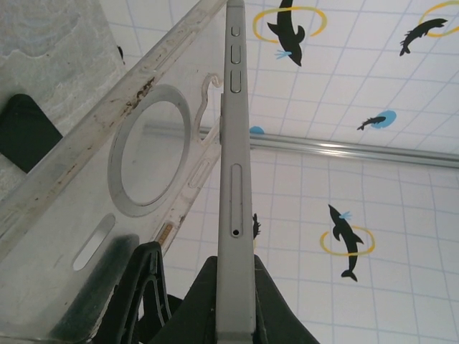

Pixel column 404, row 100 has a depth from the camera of 62.4 cm.
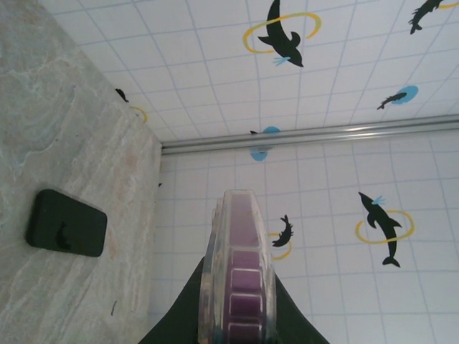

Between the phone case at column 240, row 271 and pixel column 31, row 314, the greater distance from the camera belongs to pixel column 31, row 314.
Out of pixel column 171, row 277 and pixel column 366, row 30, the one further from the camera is pixel column 171, row 277.
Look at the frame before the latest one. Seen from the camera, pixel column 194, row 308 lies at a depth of 6.2 cm.
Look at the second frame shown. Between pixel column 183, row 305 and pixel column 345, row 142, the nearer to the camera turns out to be pixel column 183, row 305.
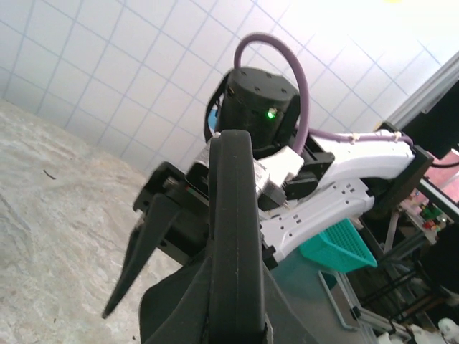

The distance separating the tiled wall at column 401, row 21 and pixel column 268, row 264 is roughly 60.0 cm.
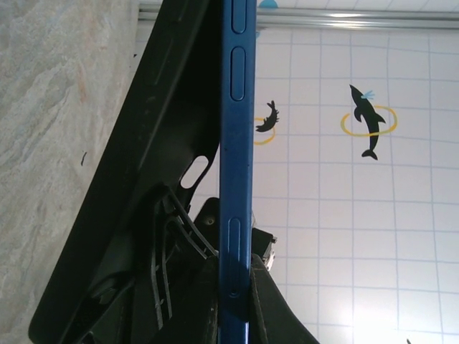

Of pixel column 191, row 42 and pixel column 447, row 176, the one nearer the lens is pixel column 191, row 42.
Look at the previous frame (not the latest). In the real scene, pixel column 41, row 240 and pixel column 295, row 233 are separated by 38.4 cm, point to point.
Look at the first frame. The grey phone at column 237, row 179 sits 8.3 cm from the camera.
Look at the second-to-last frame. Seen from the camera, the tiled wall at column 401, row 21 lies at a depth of 61.5 cm.
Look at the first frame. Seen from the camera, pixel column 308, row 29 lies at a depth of 50.4 cm.
